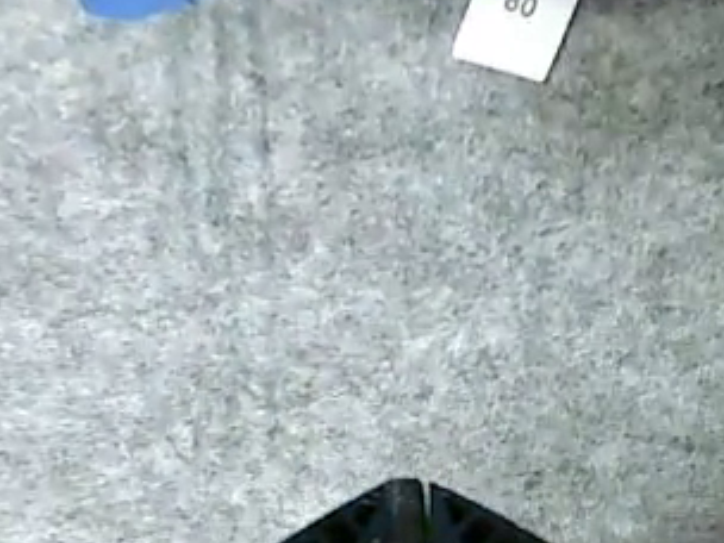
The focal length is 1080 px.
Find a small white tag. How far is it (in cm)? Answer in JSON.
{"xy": [520, 27], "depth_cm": 15.1}
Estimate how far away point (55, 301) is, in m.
0.170
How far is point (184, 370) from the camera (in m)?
0.179
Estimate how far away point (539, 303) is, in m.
0.177
